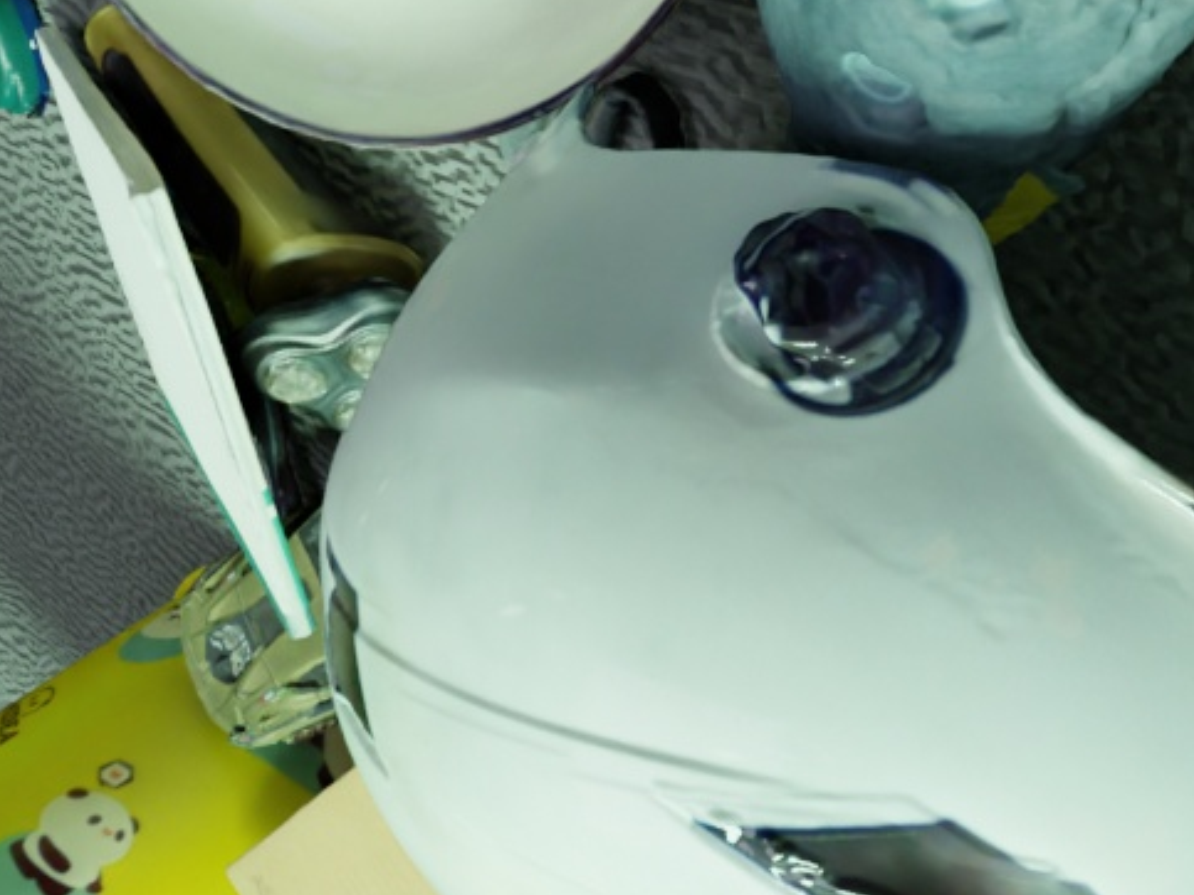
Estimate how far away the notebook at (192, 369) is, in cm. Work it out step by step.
Opposite edges: (64, 37), (285, 629)
Actual size parallel to the image plane ≈ 20.8 cm
Apparent size = sqrt((285 - 64)^2 + (629 - 37)^2) = 632 px
Focal length ≈ 2270 px
Distance = focal length * actual size / apparent size = 2270 * 20.8 / 632 = 74.7 cm
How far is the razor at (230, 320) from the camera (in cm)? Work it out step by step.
Opposite edges: (171, 128), (313, 518)
Actual size parallel to the image plane ≈ 14.4 cm
Apparent size = sqrt((313 - 171)^2 + (518 - 128)^2) = 415 px
Distance = focal length * actual size / apparent size = 2270 * 14.4 / 415 = 78.8 cm
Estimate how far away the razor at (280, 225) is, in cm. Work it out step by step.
Opposite edges: (81, 37), (406, 300)
Actual size parallel to the image plane ≈ 13.0 cm
Apparent size = sqrt((406 - 81)^2 + (300 - 37)^2) = 418 px
Distance = focal length * actual size / apparent size = 2270 * 13.0 / 418 = 70.6 cm
